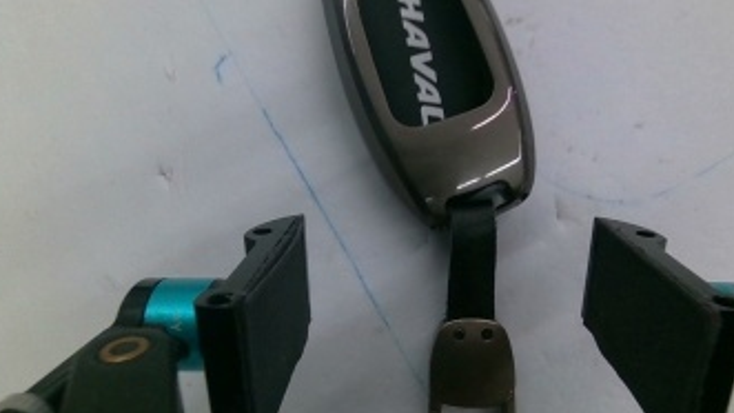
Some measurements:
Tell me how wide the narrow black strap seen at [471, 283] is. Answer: about 1.1 cm
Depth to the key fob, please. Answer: about 11.6 cm
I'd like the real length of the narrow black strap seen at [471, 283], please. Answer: about 2.8 cm
